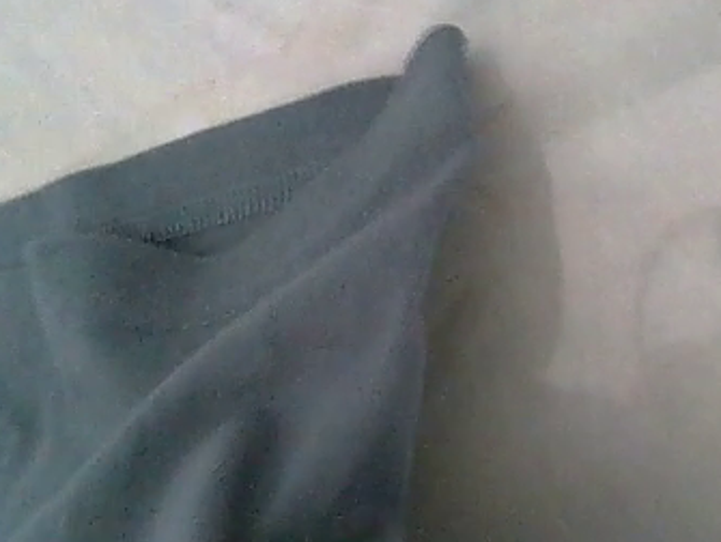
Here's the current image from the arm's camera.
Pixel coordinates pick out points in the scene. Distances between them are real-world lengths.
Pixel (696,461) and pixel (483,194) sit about 6.6 cm from each other.
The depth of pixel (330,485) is 15.9 cm.
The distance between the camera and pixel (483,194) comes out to 16.9 cm.
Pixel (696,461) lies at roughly 15.1 cm from the camera.
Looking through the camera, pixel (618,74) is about 15.6 cm away.
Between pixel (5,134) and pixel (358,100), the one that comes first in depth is pixel (358,100).
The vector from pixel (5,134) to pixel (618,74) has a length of 15.3 cm.
